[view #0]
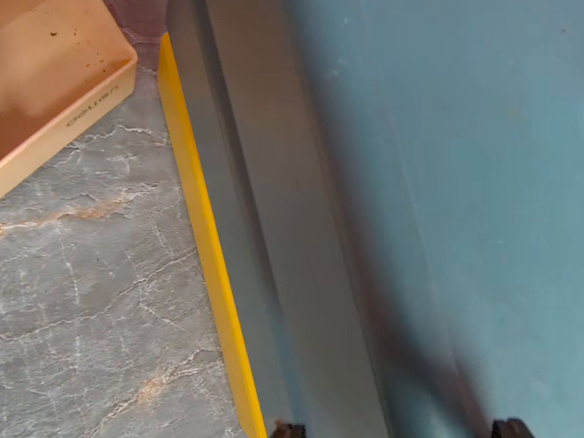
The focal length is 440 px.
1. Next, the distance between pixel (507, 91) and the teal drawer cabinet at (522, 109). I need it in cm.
0.7 cm.
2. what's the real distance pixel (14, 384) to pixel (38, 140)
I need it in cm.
11.8 cm.
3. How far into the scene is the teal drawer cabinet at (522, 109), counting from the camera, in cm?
11.1 cm.
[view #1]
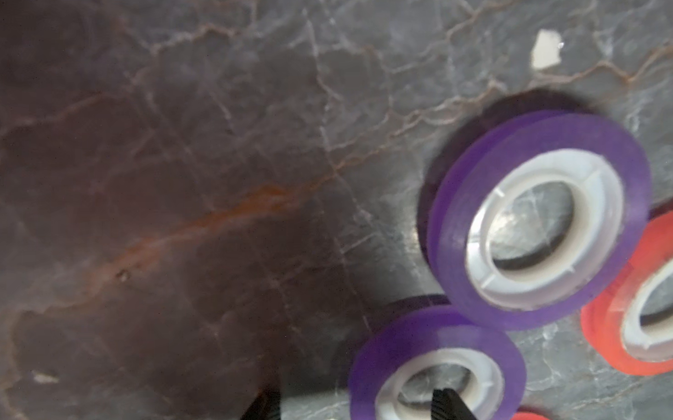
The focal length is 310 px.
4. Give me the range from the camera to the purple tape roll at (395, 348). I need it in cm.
8.3 cm.
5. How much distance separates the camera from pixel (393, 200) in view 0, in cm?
8.7 cm.
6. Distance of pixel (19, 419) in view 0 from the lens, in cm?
26.8 cm.
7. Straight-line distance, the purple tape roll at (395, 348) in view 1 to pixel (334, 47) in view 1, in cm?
7.1 cm.
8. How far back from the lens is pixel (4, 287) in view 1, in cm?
7.6 cm.
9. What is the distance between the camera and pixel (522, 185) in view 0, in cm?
10.7 cm.
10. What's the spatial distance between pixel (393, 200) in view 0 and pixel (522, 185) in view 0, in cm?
4.6 cm.
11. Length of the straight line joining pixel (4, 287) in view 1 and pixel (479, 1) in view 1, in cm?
11.9 cm.
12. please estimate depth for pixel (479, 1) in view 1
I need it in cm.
6.1 cm.
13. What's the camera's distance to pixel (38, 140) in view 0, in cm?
24.3 cm.
